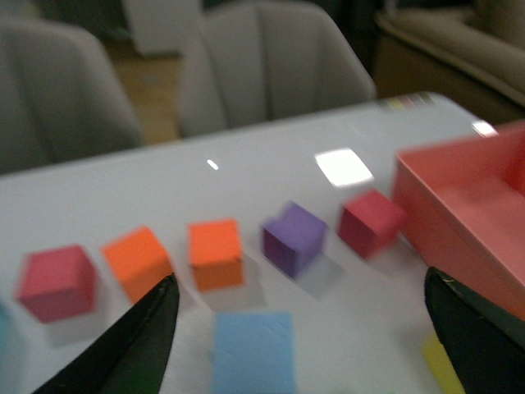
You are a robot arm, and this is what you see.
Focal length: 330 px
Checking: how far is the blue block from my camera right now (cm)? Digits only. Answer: 27.8
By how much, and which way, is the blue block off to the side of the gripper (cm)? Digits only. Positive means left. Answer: 1.6
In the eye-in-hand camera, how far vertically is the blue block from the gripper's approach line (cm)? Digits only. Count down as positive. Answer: 18.1
